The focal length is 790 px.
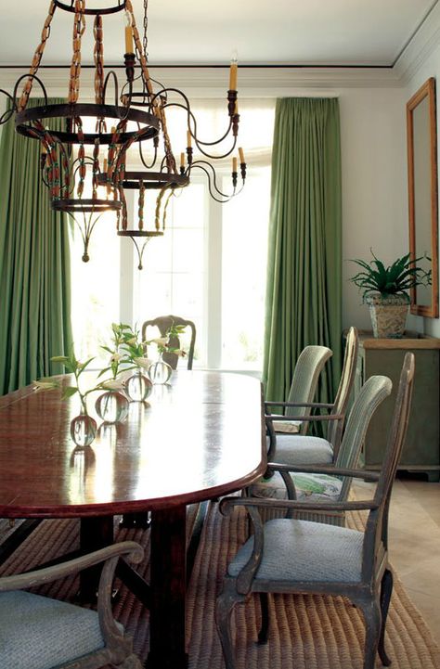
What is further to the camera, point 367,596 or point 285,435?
point 285,435

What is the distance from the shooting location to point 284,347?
5.72 metres

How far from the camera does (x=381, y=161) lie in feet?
19.1

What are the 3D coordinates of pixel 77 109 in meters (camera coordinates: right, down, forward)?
(-0.39, -0.62, 2.18)

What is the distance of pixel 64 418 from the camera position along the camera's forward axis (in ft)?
9.93

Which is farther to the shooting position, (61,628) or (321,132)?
(321,132)

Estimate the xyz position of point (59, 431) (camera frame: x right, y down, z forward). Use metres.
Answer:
(-0.56, 0.34, 2.76)

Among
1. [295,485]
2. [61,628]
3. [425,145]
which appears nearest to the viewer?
[61,628]

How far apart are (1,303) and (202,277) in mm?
1517

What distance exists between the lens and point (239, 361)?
6070mm

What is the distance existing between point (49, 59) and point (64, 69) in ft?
0.47

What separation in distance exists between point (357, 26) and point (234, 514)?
9.93ft

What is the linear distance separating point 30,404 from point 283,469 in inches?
51.4

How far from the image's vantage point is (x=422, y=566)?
11.3 ft

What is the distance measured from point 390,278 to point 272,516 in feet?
8.28

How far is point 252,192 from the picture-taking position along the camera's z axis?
599 centimetres

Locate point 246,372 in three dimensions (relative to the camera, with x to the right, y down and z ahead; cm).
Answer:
(20, 29, 602)

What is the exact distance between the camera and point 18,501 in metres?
1.89

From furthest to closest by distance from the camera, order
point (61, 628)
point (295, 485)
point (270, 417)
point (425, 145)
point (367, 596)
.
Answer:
point (425, 145) → point (270, 417) → point (295, 485) → point (367, 596) → point (61, 628)

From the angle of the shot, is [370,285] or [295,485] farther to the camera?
[370,285]

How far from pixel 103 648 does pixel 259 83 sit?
4734 millimetres

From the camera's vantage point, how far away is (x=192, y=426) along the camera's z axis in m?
2.92

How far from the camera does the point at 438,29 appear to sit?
15.4 ft
